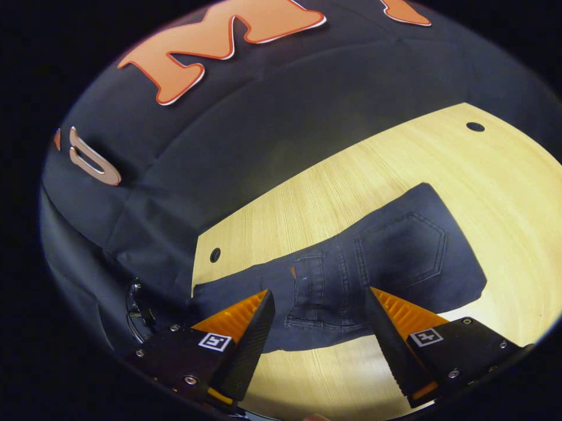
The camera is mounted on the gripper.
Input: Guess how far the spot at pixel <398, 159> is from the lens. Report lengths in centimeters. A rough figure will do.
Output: 37
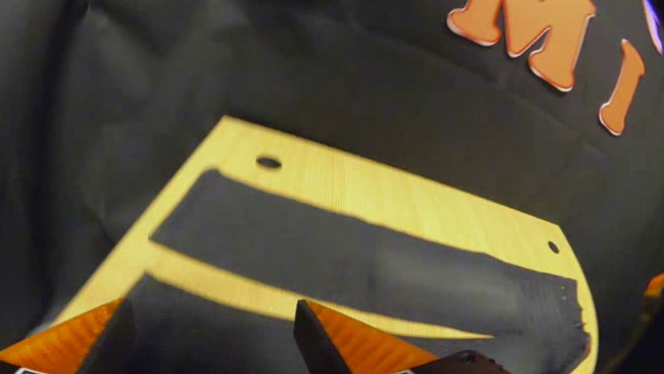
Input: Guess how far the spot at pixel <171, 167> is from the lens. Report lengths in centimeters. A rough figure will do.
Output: 84
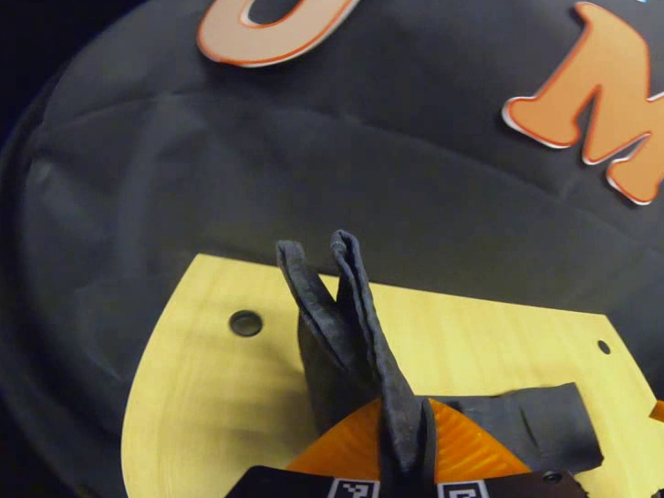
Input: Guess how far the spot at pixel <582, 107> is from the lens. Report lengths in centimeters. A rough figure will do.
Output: 22
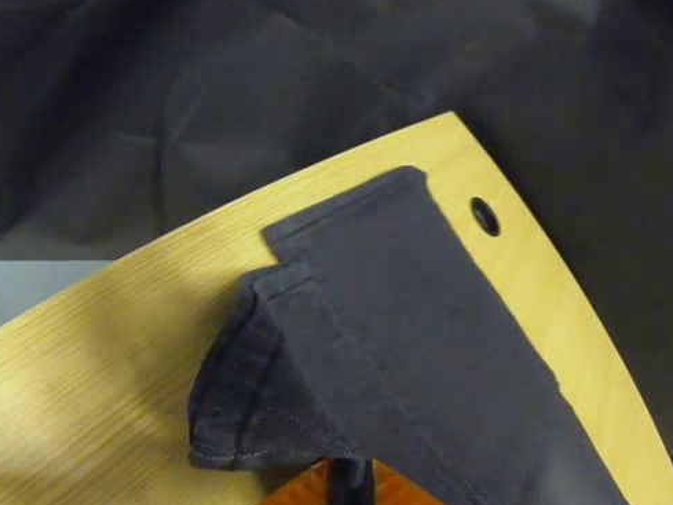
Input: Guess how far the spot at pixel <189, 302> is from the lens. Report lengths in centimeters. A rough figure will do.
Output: 24
